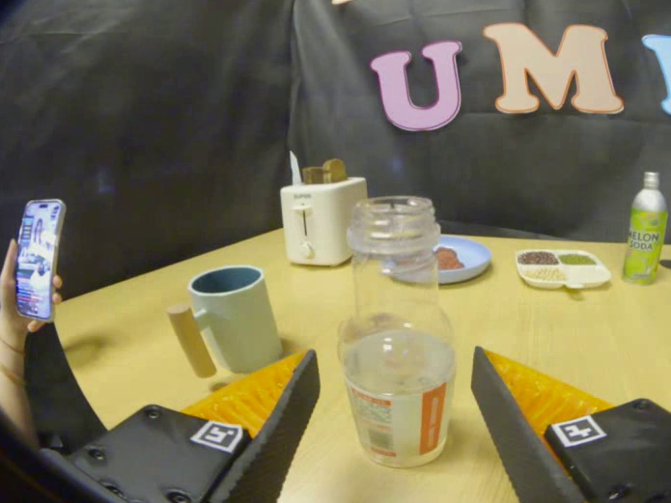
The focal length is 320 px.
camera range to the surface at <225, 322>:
0.280 m
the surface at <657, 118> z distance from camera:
0.402 m
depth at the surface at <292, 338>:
0.382 m
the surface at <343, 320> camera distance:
0.411 m
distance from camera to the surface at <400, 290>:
0.127 m
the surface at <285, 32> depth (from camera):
1.003 m
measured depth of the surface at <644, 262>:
0.311 m
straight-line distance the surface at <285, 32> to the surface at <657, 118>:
1.371 m
